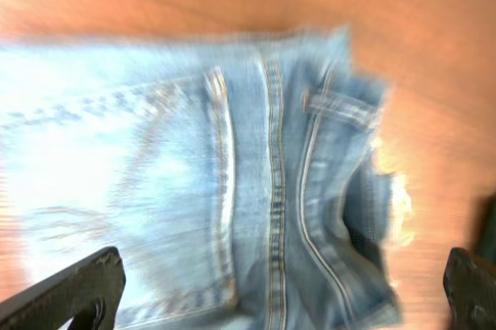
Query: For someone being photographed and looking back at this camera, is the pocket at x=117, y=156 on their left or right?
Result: right
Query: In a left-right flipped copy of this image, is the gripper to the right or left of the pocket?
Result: left
